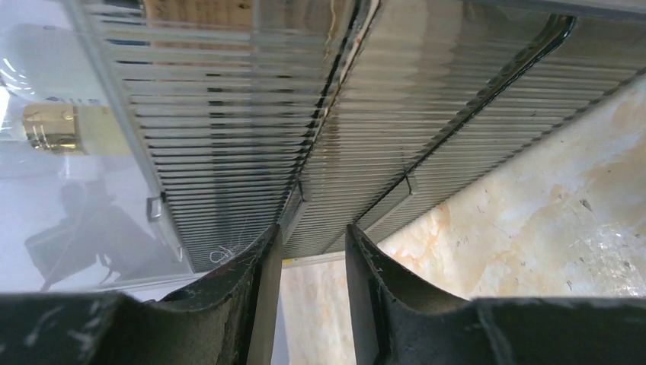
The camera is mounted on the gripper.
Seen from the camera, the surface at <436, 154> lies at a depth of fourteen centimetres.
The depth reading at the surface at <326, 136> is eleven centimetres.
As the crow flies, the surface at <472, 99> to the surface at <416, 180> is six centimetres.
